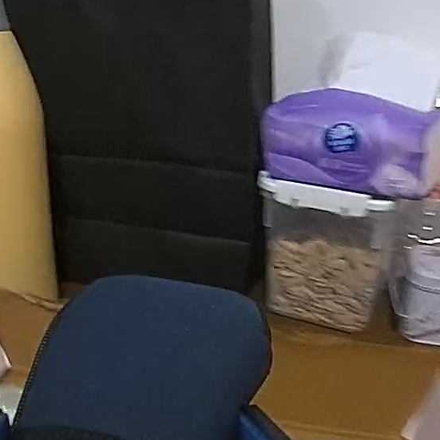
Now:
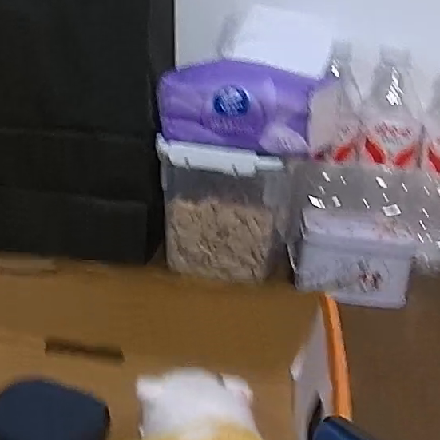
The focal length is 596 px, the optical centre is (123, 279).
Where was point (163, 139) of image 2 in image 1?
[267, 176]
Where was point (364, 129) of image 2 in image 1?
out of view
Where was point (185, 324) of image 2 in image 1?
[298, 382]
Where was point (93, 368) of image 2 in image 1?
hidden
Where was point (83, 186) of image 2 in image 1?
[180, 221]
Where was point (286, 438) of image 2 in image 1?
out of view
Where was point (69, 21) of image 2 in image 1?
[164, 46]
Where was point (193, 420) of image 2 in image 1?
out of view
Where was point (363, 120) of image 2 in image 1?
out of view
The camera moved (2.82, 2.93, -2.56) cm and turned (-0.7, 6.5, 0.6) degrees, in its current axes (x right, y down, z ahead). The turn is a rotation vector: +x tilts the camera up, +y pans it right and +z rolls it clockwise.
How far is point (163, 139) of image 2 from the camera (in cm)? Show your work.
In image 1: (267, 176)
Lens distortion: too large to triangulate
Depth ≈ 52.2 cm
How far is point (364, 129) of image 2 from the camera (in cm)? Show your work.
In image 1: out of view, so can't triangulate
Depth ≈ 53.1 cm
